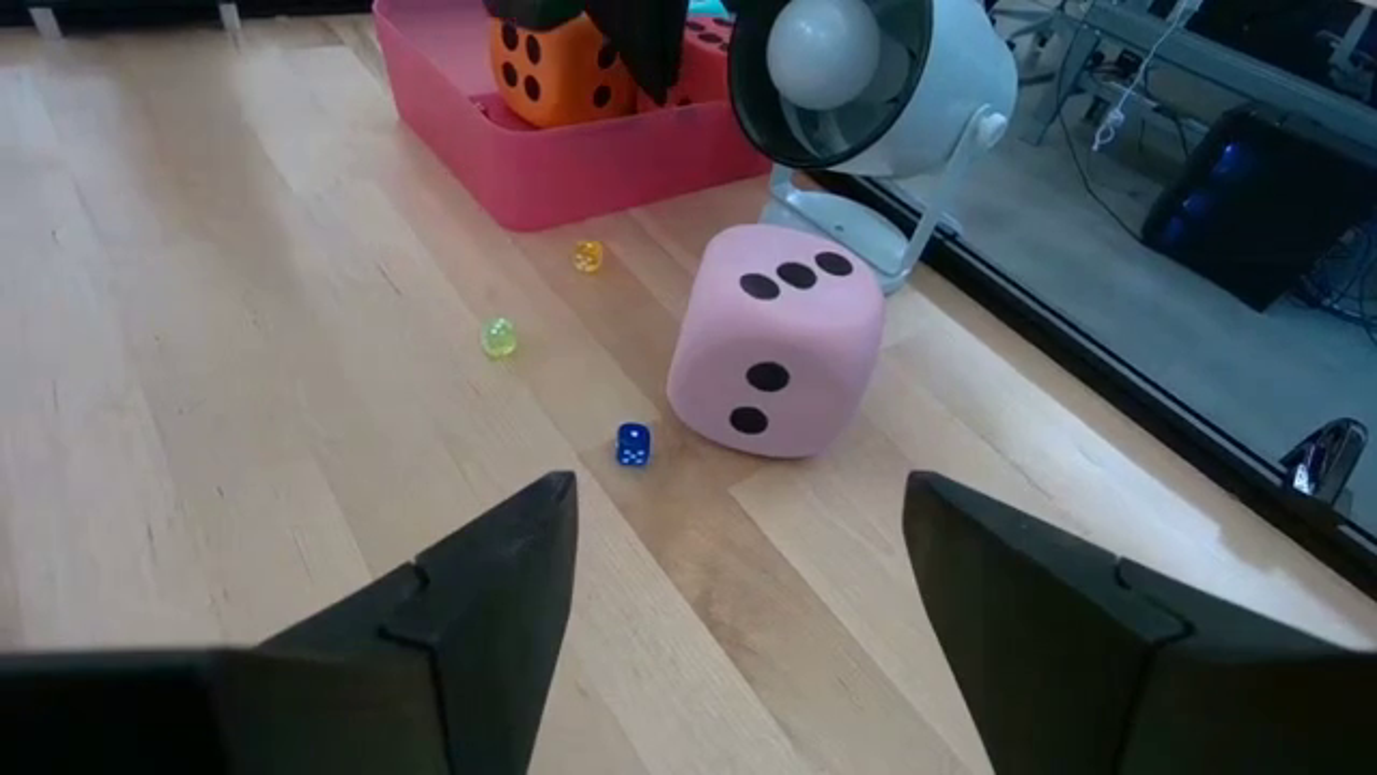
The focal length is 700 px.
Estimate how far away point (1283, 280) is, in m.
2.21
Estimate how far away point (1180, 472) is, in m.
0.37
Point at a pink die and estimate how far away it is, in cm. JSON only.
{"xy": [777, 343], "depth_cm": 27.5}
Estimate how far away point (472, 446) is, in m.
0.30
